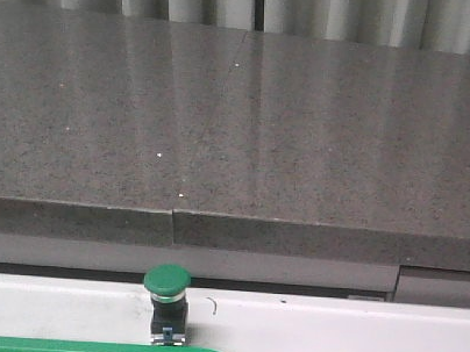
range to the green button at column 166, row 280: 19.1 inches
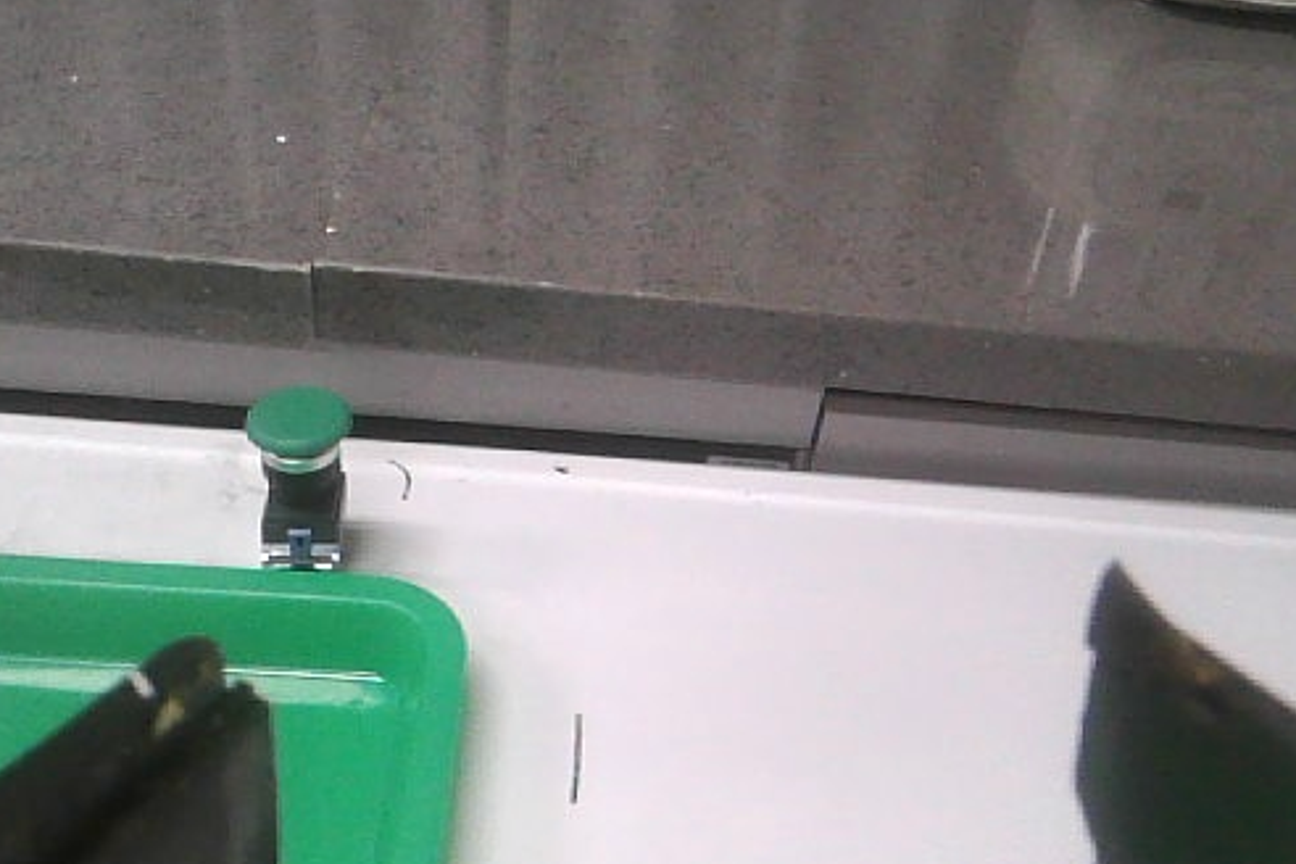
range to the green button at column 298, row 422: 19.1 inches
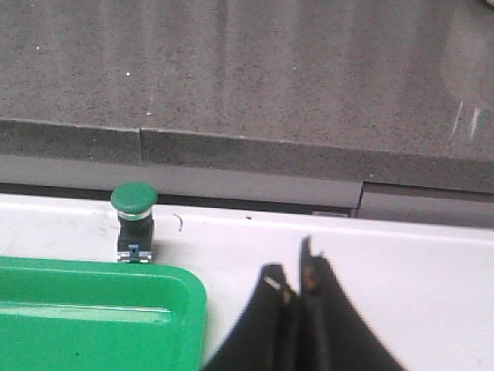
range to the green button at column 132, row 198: 19.2 inches
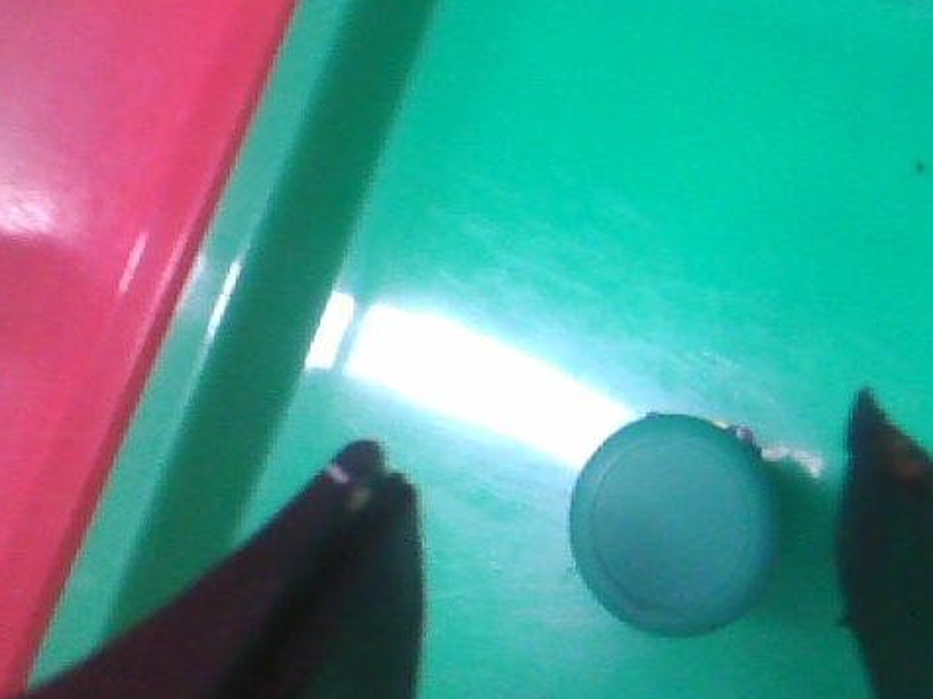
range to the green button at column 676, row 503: 6.8 inches
